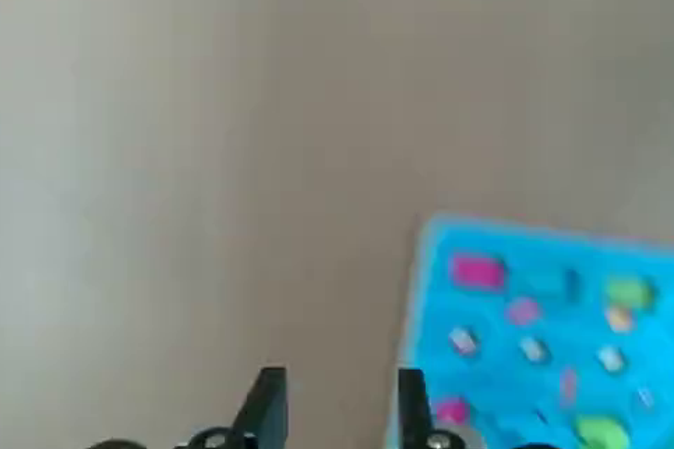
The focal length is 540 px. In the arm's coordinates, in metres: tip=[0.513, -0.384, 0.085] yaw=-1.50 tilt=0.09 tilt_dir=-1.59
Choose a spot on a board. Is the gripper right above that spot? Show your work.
Board: pixel (663, 366)
Going straight down, the gripper lands at: (340, 305)
Error right in the picture ≈ 0.152 m
Error up in the picture ≈ -0.033 m
Picture right, in the arm's axes = (cos(yaw), sin(yaw)) = (cos(-1.50), sin(-1.50)) = (0.071, -0.997)
Picture up, in the arm's axes = (-sin(yaw), cos(yaw)) = (0.997, 0.071)
Move = error right × picture right + error up × picture up = 0.152 × (0.071, -0.997) + (-0.033) × (0.997, 0.071) = (-0.022, -0.154) m
Goal = tip + move = (0.513, -0.384) + (-0.022, -0.154) = (0.491, -0.538) m
Distance to move = √((-0.022)² + (-0.154)²) = 0.156 m
Lined up (within 0.02 m)? 0.156 ≥ 0.02, so no
